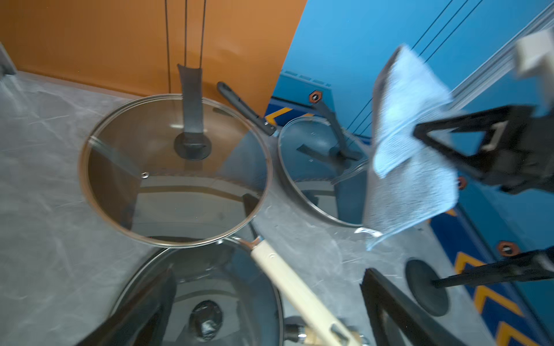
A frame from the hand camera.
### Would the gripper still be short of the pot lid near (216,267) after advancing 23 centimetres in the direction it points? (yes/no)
No.

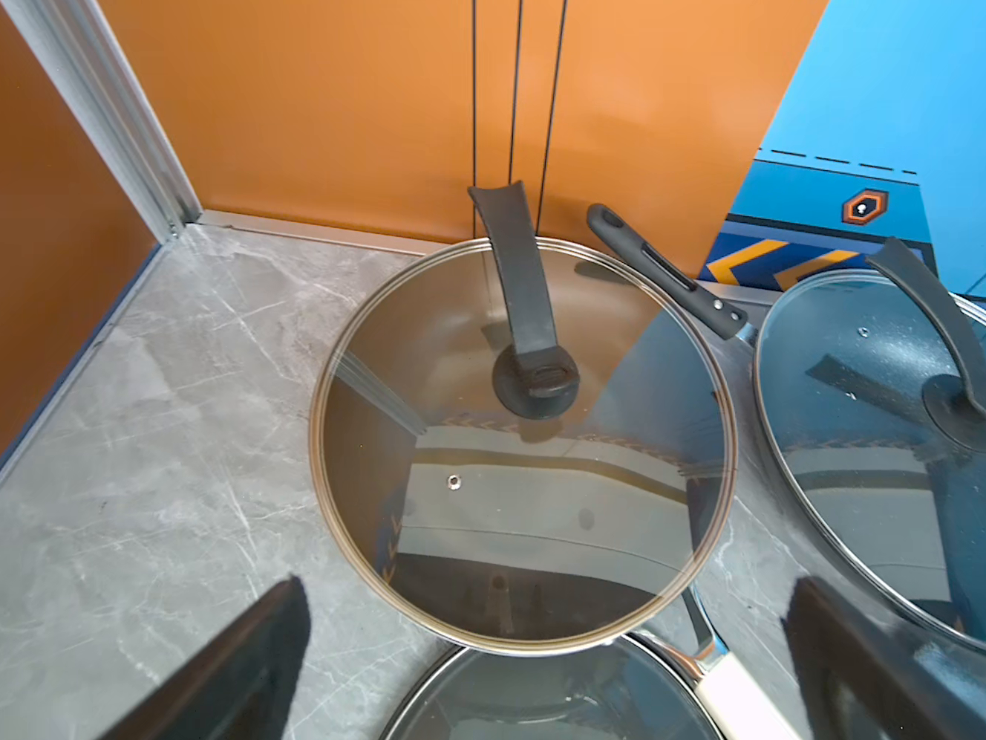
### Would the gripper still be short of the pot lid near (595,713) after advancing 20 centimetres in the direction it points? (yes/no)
No.

